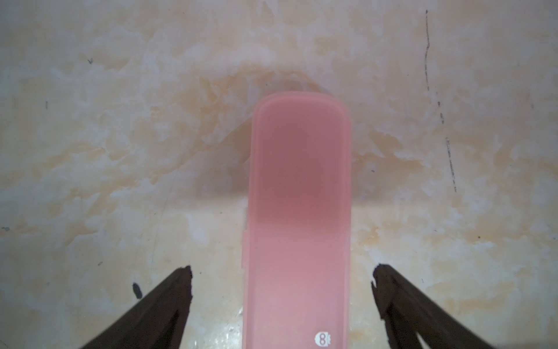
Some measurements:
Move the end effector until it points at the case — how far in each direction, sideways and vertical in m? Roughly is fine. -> right: 0.01 m and up: 0.01 m
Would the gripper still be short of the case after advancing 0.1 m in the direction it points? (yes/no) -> no
